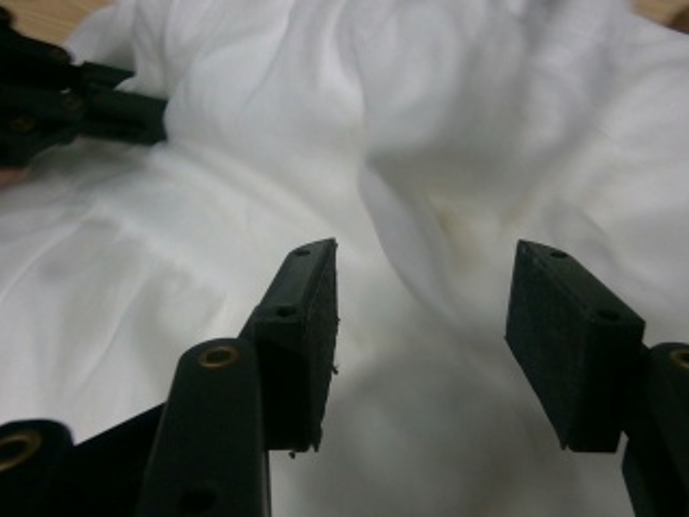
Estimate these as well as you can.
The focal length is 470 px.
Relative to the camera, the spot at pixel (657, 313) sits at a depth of 13 centimeters.
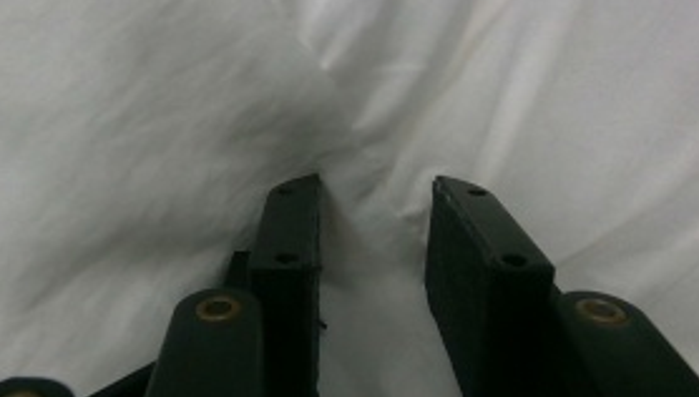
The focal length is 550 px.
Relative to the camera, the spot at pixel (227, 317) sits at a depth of 7 centimeters.
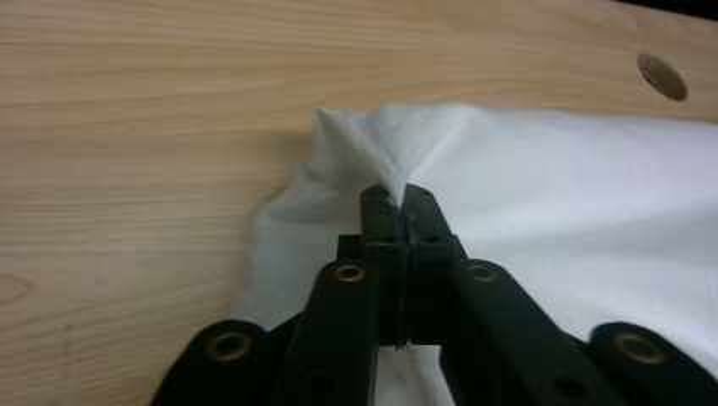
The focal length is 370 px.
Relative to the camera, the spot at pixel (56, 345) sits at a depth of 10 centimeters.
